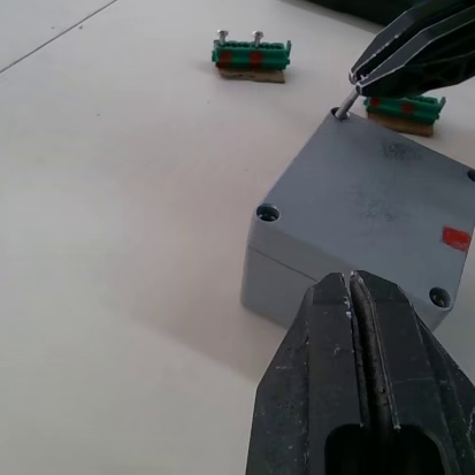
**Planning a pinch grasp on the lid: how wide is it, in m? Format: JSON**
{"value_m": 0.07}

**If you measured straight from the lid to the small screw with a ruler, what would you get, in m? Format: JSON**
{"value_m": 0.05}

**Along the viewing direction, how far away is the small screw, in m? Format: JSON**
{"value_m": 0.19}

